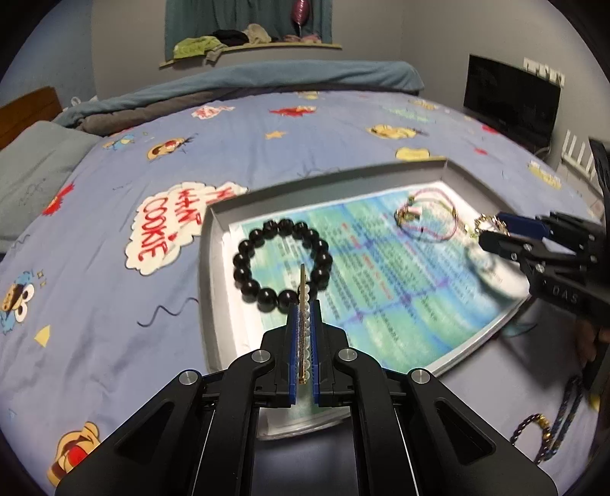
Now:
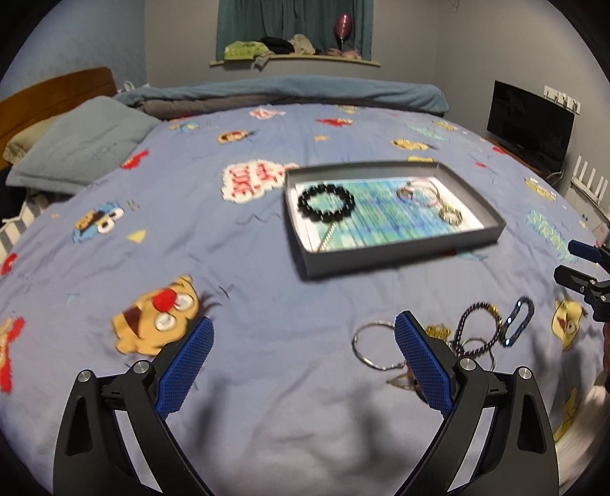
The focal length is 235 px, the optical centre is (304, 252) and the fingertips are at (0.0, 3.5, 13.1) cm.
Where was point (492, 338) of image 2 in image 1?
[536, 459]
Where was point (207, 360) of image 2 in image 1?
out of view
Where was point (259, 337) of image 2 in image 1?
out of view
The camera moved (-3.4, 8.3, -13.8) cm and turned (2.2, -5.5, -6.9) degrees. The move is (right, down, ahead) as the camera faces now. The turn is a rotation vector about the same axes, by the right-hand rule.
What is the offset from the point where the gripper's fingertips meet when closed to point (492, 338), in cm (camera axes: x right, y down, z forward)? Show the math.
Match in image 1: (536, 459)
Lens distortion: too large to triangulate
Depth by eye ≈ 16.1 cm
Right of the camera ≈ 18.1 cm
Down from the camera ≈ 8.3 cm
From the fingertips = (right, down, depth) - fingertips = (18.1, 8.3, 16.1) - (0.0, 3.5, 13.1) = (18.1, 4.8, 3.0) cm
If I closed now, would that point be between the fingertips? no
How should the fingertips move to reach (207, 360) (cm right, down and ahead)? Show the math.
Match in image 1: out of view, so can't triangulate
Depth by eye ≈ 15.6 cm
Right of the camera ≈ -7.5 cm
Down from the camera ≈ 8.3 cm
From the fingertips = (right, down, depth) - fingertips = (-7.5, 8.3, 15.6) - (0.0, 3.5, 13.1) = (-7.5, 4.8, 2.5) cm
If I closed now, would that point be between the fingertips? no
